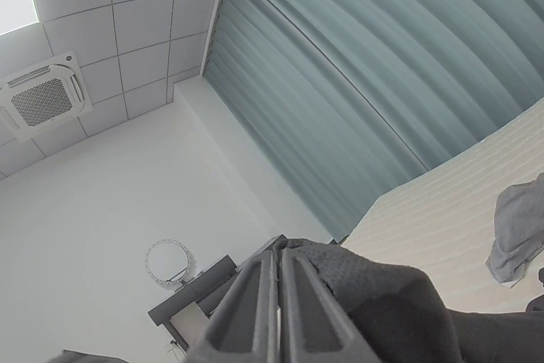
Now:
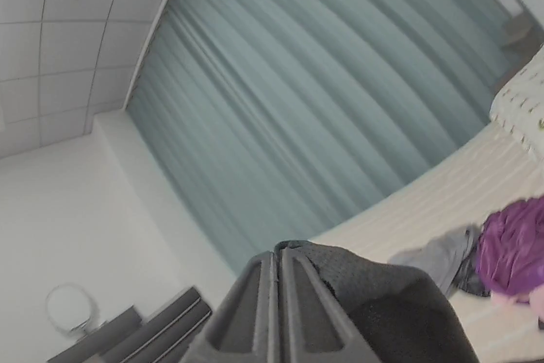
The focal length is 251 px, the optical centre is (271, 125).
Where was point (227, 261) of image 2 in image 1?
[313, 211]
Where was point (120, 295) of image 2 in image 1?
[214, 246]
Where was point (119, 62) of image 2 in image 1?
[192, 31]
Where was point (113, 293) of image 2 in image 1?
[208, 245]
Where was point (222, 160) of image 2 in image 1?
[305, 114]
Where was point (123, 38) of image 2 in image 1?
[192, 7]
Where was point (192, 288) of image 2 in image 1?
[281, 239]
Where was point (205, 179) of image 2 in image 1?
[289, 134]
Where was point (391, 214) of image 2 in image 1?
[487, 157]
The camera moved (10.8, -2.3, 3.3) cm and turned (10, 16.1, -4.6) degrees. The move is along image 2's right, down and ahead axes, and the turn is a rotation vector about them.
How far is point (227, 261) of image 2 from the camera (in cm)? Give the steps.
Same point in image 1: (313, 211)
Lens distortion: too large to triangulate
Depth ≈ 269.4 cm
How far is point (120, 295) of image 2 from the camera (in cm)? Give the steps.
Same point in image 1: (214, 246)
Lens distortion: too large to triangulate
Depth ≈ 210.7 cm
